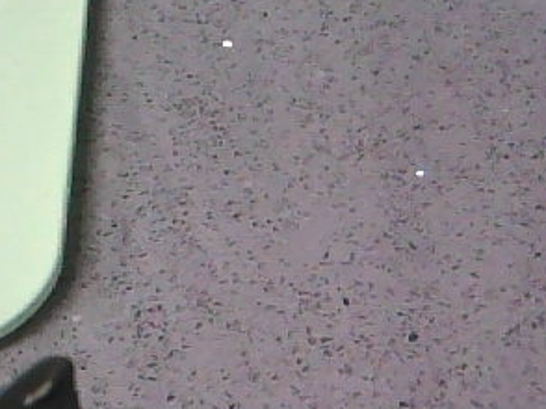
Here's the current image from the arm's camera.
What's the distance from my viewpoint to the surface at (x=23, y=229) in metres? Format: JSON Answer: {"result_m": 0.354}
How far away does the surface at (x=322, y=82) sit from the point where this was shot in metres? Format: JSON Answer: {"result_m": 0.389}
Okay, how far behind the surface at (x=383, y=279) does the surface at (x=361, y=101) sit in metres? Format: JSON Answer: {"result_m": 0.054}
